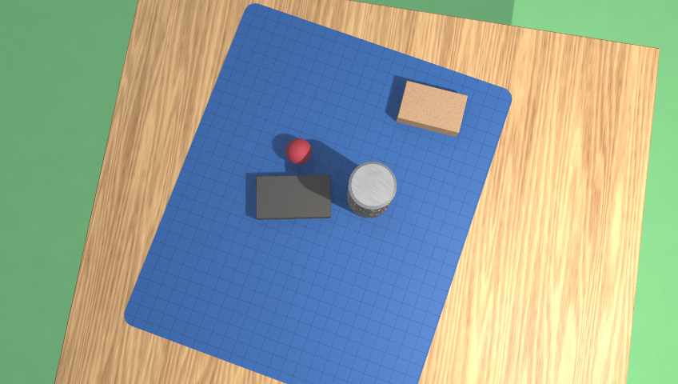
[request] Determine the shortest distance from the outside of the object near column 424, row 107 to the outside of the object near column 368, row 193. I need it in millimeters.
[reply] 93 millimetres
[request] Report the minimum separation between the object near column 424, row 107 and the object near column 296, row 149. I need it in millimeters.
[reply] 139 millimetres
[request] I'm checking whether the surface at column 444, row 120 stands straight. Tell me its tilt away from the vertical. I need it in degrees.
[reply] 90 degrees
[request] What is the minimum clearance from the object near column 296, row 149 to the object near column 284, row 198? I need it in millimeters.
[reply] 17 millimetres
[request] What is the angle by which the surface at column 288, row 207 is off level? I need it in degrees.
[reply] 0 degrees
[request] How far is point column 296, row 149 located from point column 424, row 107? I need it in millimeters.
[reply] 206 millimetres
